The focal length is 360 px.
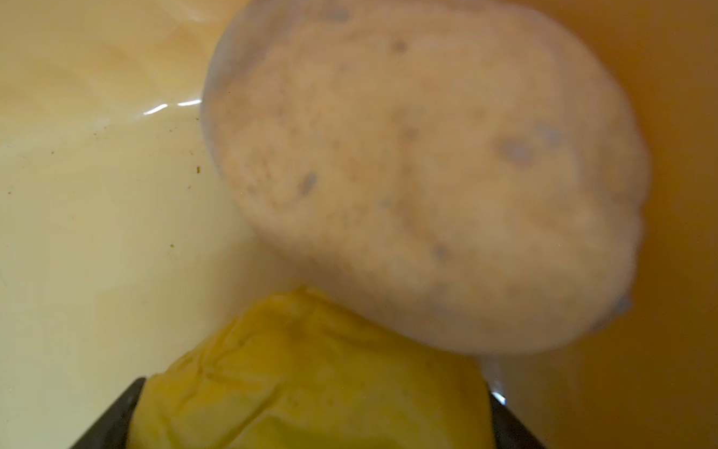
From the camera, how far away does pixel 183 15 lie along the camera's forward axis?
8.4 centimetres

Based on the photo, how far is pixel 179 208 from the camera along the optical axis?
0.117m

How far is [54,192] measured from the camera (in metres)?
0.118

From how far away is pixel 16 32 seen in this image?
0.080m

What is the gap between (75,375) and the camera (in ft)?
0.404

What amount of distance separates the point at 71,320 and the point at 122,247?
3.3cm

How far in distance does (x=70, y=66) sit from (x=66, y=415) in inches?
4.58

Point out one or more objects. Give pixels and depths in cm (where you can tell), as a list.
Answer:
- brown speckled potato (425,163)
- wrinkled yellow potato (313,432): 6.2 cm

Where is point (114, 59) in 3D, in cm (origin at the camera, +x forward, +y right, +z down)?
(9.6, -7.4, -4.7)

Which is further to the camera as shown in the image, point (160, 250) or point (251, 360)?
point (160, 250)

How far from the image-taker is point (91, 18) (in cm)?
8.1

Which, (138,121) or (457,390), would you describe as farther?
(138,121)

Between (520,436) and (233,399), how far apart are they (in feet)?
0.170

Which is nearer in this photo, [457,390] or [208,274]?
[457,390]

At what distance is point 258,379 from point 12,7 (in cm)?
10.1

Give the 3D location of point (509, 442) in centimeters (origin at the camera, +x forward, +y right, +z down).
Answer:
(7.2, 2.6, 3.6)

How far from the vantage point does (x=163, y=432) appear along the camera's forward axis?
2.47 inches

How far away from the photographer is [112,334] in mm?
121
